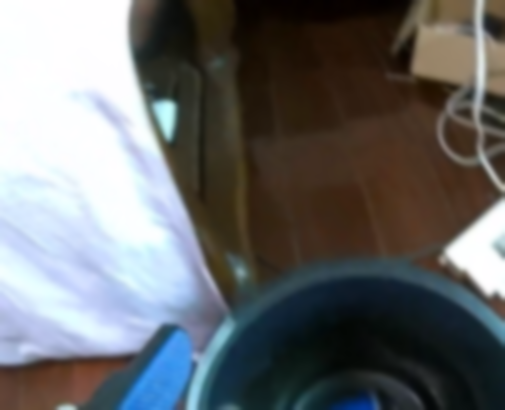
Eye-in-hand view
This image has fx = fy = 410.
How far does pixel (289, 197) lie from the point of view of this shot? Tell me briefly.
Close to 63.7 centimeters.
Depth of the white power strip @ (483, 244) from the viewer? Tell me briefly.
46.0 centimeters from the camera.
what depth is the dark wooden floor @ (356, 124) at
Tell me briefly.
70.1 centimeters from the camera.
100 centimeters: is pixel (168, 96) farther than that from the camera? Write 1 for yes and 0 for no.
0
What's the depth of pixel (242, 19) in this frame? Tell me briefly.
98.4 centimeters or so.
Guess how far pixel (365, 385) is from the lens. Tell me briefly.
Looks like 42.4 centimeters.
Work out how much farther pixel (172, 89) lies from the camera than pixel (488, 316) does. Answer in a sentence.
That's about 47.2 centimeters.
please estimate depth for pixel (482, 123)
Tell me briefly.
Roughly 64.0 centimeters from the viewpoint.
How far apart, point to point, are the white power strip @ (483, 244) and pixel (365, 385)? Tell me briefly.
Looks like 23.5 centimeters.
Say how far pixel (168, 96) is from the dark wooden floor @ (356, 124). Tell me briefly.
approx 34.2 centimeters
